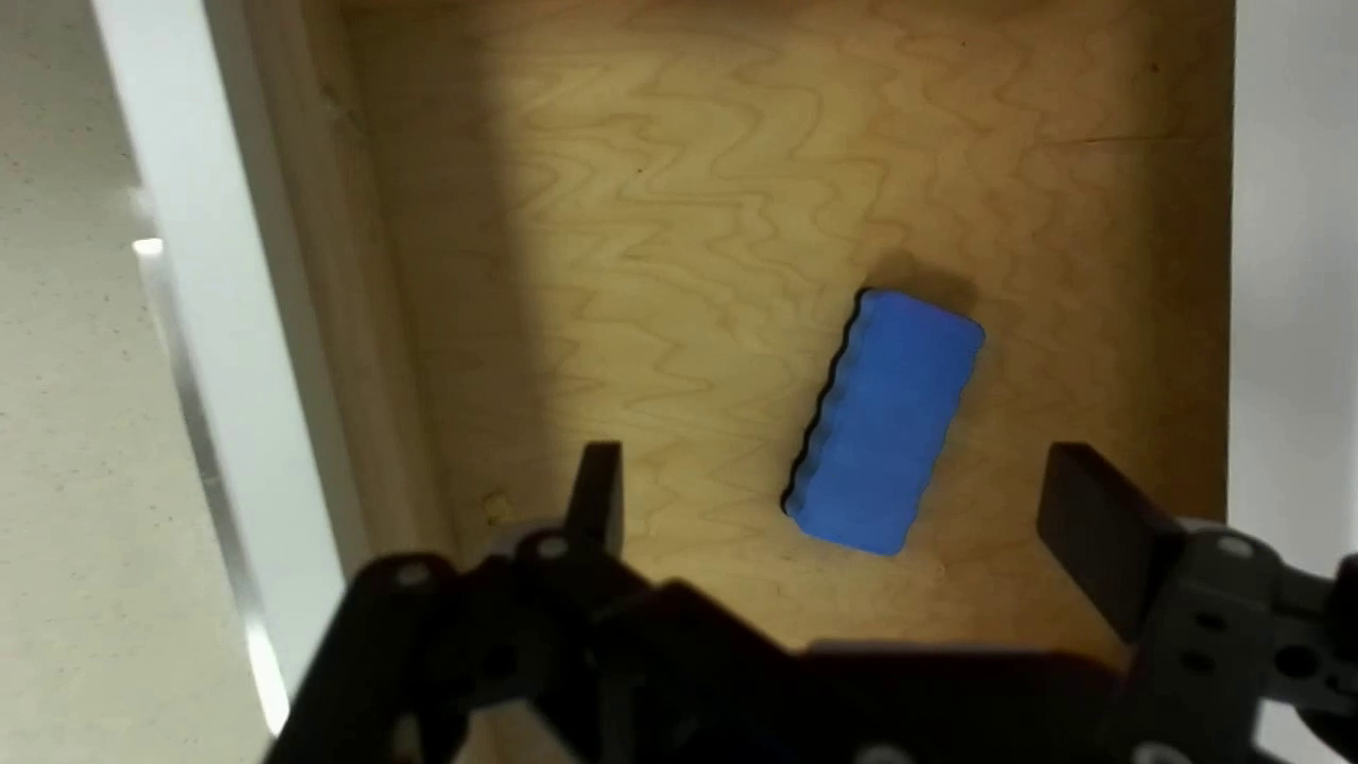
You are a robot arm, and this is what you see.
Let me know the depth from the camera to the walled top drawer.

The walled top drawer has a depth from the camera of 31.1 cm.

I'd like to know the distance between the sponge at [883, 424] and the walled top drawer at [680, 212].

Going straight from the sponge to the walled top drawer covers 12.0 cm.

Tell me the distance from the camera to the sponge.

The z-distance from the camera to the sponge is 32.3 cm.

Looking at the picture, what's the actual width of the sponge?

From the image, the width of the sponge is estimated at 5.6 cm.

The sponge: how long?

At its longest, the sponge measures roughly 10.7 cm.

